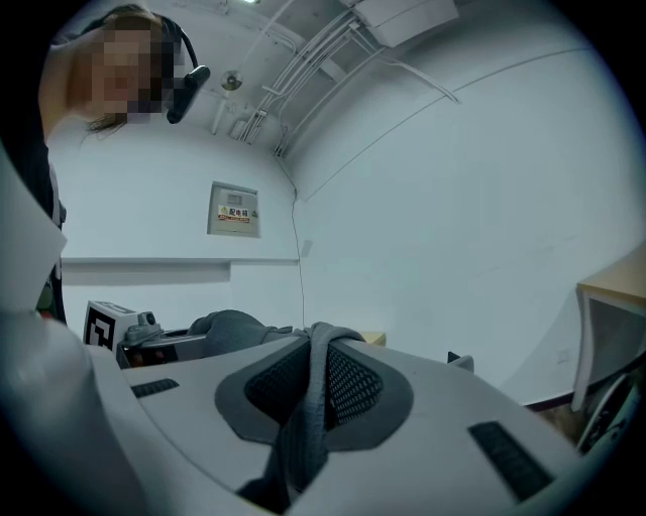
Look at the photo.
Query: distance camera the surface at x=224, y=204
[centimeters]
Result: 121.5 centimeters
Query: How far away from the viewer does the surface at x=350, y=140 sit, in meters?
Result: 1.213 meters
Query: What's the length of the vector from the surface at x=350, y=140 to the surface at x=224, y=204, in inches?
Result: 51.9 inches
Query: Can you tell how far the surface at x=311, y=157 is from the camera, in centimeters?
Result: 162.3 centimeters
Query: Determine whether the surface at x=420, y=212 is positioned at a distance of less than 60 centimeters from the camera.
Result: no
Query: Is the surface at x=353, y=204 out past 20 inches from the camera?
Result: yes
